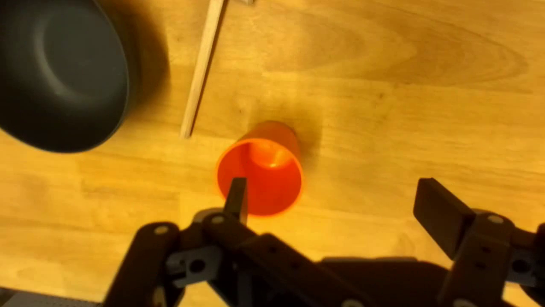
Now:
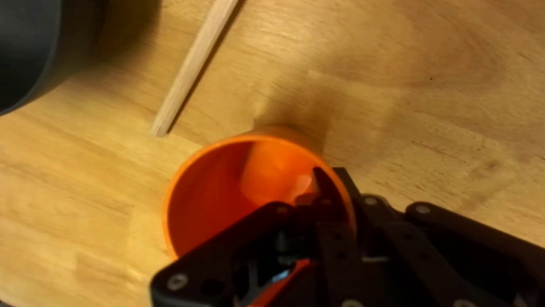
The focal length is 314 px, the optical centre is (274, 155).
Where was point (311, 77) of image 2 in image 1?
[264, 76]
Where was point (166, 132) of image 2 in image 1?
[189, 134]
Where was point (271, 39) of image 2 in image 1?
[235, 61]
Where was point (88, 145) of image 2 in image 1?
[141, 160]
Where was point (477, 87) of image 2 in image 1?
[354, 55]
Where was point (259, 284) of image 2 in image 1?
on the gripper
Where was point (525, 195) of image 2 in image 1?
[405, 107]
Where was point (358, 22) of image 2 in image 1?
[280, 39]
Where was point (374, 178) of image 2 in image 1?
[320, 125]
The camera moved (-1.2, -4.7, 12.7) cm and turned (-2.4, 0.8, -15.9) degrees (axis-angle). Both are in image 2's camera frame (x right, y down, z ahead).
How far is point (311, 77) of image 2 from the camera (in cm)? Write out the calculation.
Same point in image 1: (264, 76)
Lens distortion: small
Without the rotation = (264, 76) rotated by (2.4, -0.8, 15.9) degrees = (284, 62)
Disparity in x = 284 - 311 = -27 px
Pixels from centre = 284 - 274 = 10 px
Depth = (focal length · move right - pixels from centre · move ahead) / disparity = (314 · (-1.2) - 10 · 12.7) / (-27) = (-376.8 - 127) / (-27) = -503.8 / (-27) = 18.7 cm
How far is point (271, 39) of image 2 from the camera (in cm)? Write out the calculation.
Same point in image 1: (235, 61)
Lens distortion: small
Without the rotation = (235, 61) rotated by (2.4, -0.8, 15.9) degrees = (260, 39)
Disparity in x = 260 - 271 = -11 px
Pixels from centre = 260 - 274 = -14 px
Depth = (focal length · move right - pixels from centre · move ahead) / disparity = (314 · (-1.2) - (-14) · 12.7) / (-11) = (-376.8 - (-177.8)) / (-11) = -199 / (-11) = 18.1 cm
